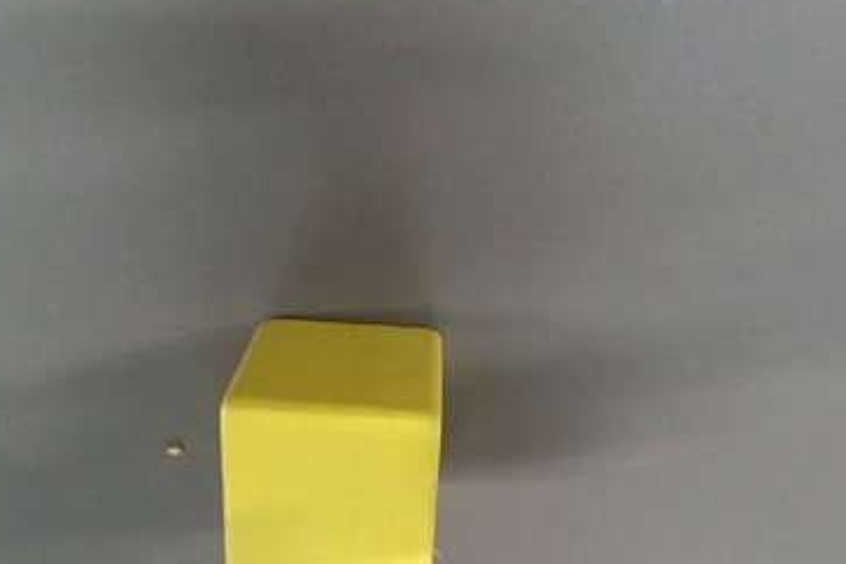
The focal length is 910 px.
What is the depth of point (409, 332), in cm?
24.3
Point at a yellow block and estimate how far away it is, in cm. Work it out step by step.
Pixel: (329, 418)
Endpoints: (222, 448), (436, 459)
Span in pixels = √((436 - 222)² + (459 - 448)²) = 214 px
Actual span ≈ 4.9 cm
Depth = focal length · actual span / span in pixels = 910 · 4.9 / 214 = 20.8 cm
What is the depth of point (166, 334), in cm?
24.6
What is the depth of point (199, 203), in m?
0.233
